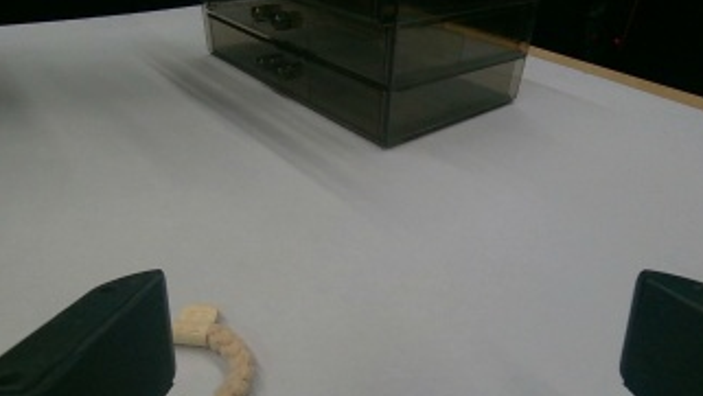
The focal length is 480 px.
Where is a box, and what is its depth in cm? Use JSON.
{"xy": [375, 49], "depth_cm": 26.3}
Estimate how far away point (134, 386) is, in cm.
7.5
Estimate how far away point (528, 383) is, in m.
0.158
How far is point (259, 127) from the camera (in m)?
0.308
